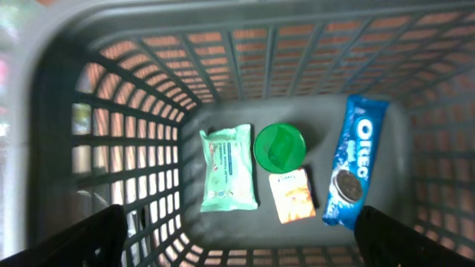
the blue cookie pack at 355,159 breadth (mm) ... 58
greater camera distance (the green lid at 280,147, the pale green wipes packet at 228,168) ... pale green wipes packet
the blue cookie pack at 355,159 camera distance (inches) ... 14.2
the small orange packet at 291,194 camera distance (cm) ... 35.4
